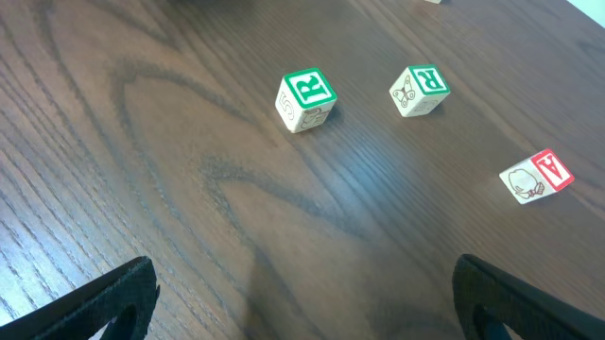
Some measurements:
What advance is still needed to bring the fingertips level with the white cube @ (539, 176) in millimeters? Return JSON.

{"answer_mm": 137}

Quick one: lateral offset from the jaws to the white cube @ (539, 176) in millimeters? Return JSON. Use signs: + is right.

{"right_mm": 181}

